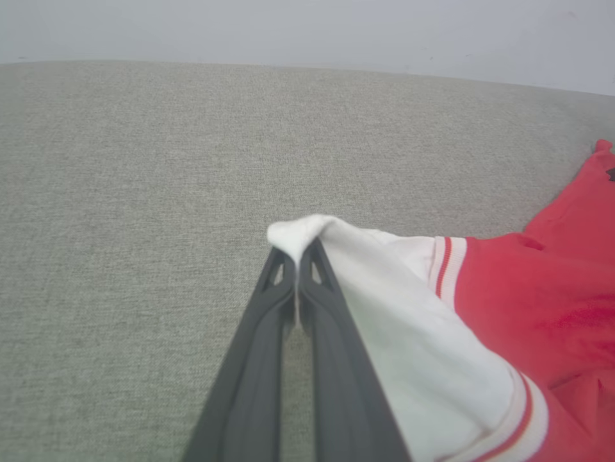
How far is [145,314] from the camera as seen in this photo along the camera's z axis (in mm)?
157

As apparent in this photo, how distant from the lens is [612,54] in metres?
0.579

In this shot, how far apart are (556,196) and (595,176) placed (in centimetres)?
6.1

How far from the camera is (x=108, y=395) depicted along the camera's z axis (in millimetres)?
135

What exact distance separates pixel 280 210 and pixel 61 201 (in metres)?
0.138

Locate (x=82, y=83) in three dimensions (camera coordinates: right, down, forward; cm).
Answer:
(-21.7, -14.2, 29.3)

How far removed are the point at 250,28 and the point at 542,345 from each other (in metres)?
0.542

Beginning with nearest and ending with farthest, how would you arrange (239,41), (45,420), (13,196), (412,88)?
(45,420) < (13,196) < (412,88) < (239,41)

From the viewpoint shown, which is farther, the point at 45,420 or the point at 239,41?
the point at 239,41

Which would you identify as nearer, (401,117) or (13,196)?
(13,196)

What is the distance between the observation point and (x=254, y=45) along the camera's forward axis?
1.647 ft

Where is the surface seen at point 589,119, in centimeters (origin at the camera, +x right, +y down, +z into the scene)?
(34.1, -13.4, 35.6)

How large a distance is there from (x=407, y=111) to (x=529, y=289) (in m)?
0.204

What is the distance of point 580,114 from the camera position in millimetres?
364

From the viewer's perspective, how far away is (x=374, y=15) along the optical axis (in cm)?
48.8

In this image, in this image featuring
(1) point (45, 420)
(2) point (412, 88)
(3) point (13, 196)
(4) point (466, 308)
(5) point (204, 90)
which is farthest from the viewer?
(2) point (412, 88)

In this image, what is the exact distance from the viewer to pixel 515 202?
23.5 centimetres

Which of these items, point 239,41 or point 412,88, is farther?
point 239,41

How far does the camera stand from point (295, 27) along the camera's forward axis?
0.488m

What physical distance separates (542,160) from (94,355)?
362mm

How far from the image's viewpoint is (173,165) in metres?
0.222

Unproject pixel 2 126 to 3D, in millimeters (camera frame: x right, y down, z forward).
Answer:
(-244, -84, 240)

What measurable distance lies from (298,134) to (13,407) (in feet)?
0.776
